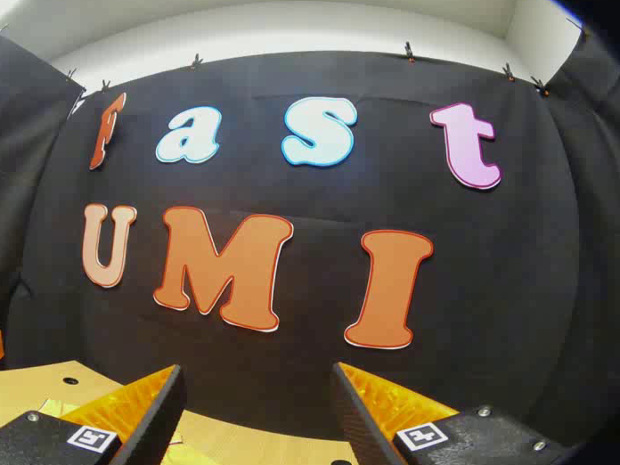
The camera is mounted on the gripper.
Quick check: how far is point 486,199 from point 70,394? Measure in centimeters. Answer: 126.8 cm
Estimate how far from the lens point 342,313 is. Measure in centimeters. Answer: 61.3 cm
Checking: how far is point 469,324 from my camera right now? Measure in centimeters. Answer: 57.0 cm
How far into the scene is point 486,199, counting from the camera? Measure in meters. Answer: 0.616 m
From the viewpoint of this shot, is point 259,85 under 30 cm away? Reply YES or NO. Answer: NO
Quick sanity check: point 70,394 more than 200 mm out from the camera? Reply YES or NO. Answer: YES
